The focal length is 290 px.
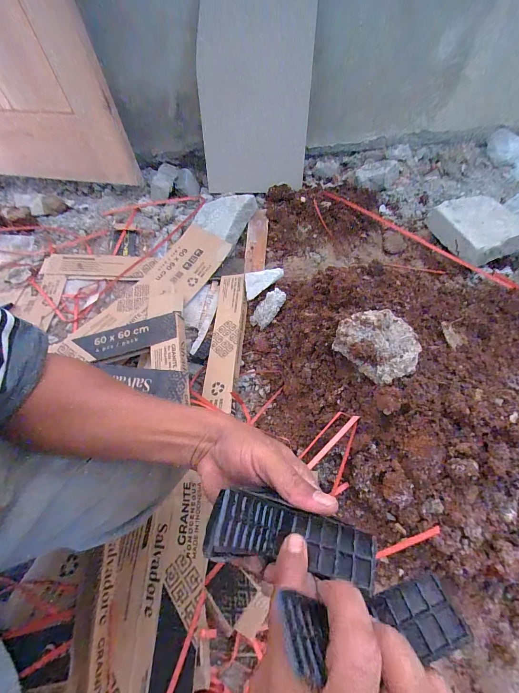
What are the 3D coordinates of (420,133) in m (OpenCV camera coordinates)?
(0.612, -0.809, 1.112)

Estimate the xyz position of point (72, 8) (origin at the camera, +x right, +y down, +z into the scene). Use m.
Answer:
(-0.435, -0.785, 0.680)

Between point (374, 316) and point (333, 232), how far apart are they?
48.6 cm

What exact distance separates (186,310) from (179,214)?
41.5cm

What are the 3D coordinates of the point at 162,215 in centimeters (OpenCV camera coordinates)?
(-34.3, -46.2, 102.9)

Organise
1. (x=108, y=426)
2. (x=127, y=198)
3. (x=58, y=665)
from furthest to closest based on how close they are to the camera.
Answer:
(x=127, y=198) > (x=58, y=665) > (x=108, y=426)

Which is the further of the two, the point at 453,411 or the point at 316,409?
the point at 316,409

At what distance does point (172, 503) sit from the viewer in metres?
0.497

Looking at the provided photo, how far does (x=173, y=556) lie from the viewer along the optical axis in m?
0.458

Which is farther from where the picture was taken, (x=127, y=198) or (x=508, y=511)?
(x=127, y=198)

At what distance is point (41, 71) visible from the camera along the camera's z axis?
771 millimetres

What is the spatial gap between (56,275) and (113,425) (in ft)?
2.644

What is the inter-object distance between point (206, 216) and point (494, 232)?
34.22 inches

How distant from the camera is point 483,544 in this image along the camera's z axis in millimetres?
455

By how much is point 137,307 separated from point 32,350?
0.547 meters

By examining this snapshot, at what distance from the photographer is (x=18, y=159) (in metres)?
0.973

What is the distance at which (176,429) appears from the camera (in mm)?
280

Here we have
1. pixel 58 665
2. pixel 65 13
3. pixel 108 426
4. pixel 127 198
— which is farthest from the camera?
pixel 127 198

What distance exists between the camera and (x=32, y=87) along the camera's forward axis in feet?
2.640

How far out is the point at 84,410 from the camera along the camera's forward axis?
0.925 ft

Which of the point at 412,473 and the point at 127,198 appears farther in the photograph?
the point at 127,198

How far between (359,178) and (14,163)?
1181 millimetres

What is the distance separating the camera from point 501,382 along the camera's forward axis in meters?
0.523
